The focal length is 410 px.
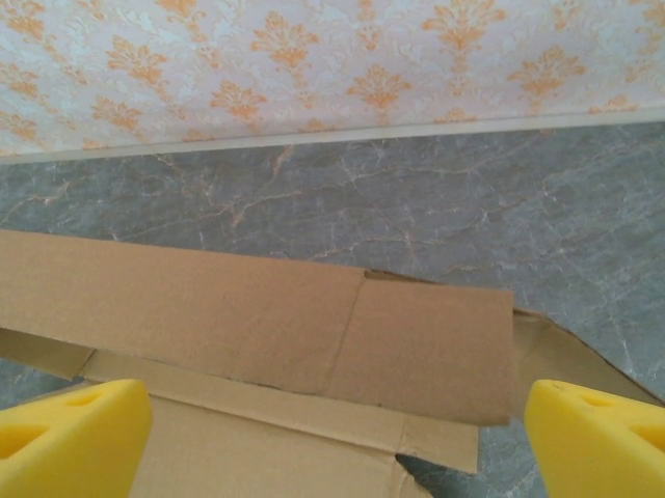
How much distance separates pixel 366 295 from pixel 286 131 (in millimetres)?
344

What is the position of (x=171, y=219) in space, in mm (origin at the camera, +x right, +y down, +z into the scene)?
(-169, -27, 415)

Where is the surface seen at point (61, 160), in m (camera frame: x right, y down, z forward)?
(-0.332, -0.103, 0.485)

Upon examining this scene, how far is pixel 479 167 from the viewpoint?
365 mm

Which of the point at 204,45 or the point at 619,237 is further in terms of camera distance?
the point at 204,45

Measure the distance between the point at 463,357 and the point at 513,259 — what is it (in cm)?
23.7

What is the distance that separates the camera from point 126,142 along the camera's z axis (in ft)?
1.593

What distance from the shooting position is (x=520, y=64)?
339 mm

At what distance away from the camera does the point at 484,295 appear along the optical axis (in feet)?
0.419

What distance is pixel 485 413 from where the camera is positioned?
10.7 cm

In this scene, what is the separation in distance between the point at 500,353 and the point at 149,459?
311 millimetres

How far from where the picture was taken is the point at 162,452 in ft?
1.037

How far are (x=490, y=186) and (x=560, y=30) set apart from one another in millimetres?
127

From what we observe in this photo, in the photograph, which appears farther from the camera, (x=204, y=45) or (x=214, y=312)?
(x=204, y=45)

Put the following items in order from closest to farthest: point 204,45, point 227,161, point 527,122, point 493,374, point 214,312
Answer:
1. point 493,374
2. point 214,312
3. point 204,45
4. point 527,122
5. point 227,161

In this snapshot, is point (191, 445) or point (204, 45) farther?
point (204, 45)

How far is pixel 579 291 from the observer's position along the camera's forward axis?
309 mm

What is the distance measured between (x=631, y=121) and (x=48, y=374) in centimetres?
57.8

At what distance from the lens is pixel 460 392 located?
11.1 centimetres

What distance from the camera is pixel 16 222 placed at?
461mm

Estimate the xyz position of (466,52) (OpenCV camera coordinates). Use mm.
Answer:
(106, -159, 332)

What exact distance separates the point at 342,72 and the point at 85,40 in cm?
22.5

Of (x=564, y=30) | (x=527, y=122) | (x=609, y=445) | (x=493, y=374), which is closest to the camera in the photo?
(x=609, y=445)

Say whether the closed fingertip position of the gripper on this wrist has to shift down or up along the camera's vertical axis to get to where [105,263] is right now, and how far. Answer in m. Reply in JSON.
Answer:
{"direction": "up", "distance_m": 0.028}

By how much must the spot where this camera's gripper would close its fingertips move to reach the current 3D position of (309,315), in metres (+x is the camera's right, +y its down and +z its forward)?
(-0.010, -0.011, 0.044)

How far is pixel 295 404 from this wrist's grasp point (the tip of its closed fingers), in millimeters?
236

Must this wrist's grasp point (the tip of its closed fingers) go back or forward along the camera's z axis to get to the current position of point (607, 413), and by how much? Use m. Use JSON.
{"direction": "back", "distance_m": 0.021}
